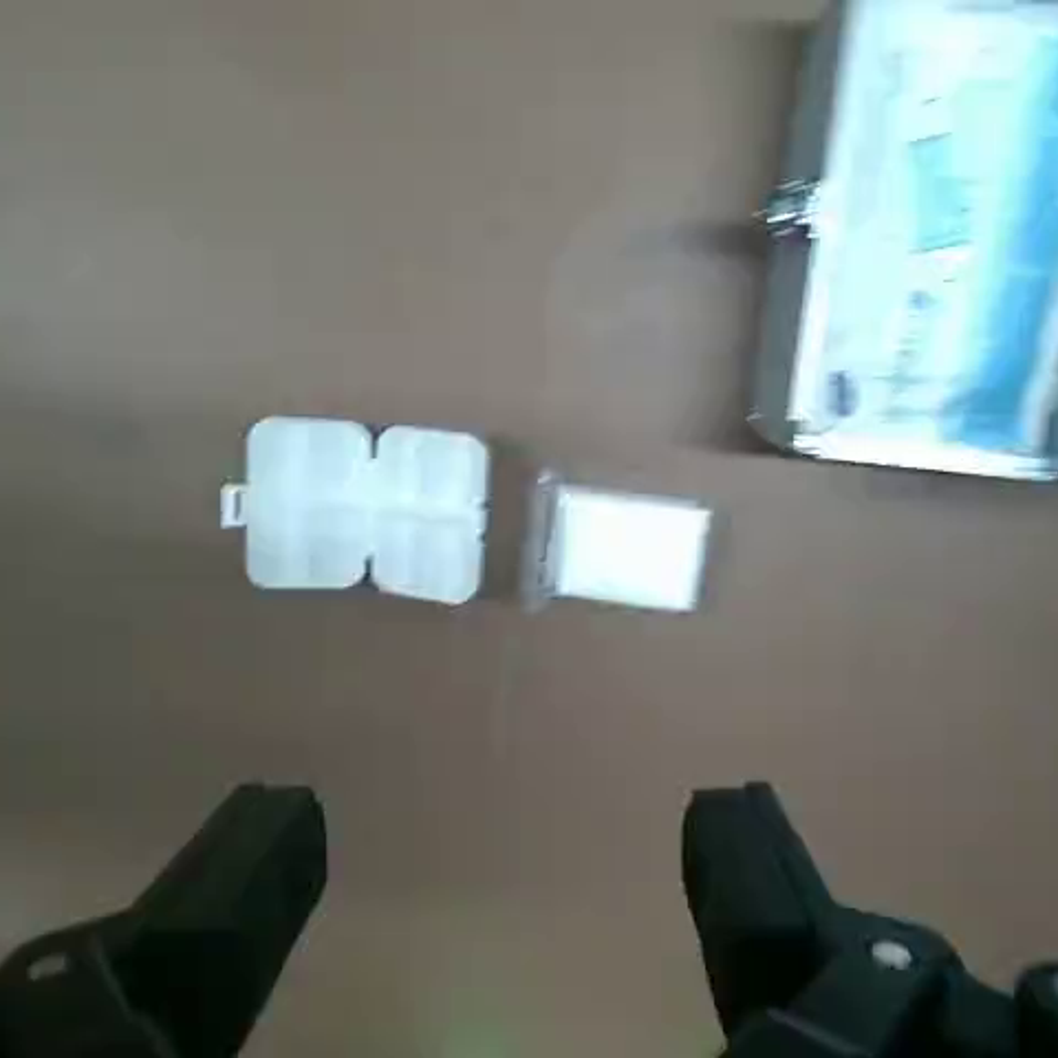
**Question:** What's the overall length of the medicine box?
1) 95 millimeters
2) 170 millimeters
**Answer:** 2

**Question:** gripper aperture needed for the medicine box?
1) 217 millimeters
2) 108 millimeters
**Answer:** 2

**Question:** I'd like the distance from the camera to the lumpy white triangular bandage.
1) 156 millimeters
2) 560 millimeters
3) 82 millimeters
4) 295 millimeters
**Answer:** 2

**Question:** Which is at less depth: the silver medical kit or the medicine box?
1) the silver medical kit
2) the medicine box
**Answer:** 1

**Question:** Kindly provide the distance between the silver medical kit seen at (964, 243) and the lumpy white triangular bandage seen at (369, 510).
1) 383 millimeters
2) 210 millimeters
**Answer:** 1

